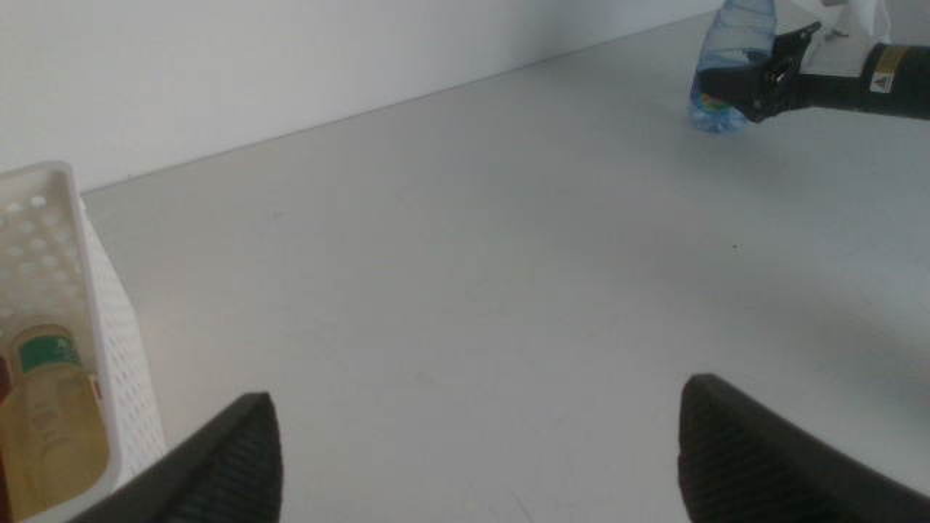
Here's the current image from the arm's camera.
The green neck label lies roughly 41.6 centimetres from the fingertips.
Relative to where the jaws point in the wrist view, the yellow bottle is 15.5 centimetres down.
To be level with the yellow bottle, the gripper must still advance 21.3 centimetres.
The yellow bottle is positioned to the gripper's left.
